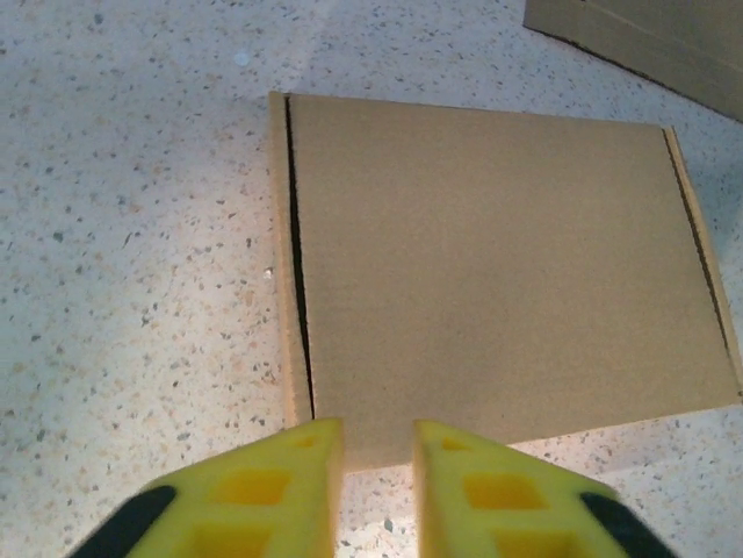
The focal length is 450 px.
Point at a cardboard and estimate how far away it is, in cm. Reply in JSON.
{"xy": [502, 276], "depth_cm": 18.0}
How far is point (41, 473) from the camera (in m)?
0.16
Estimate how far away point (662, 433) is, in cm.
23.3
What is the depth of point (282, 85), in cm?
22.1
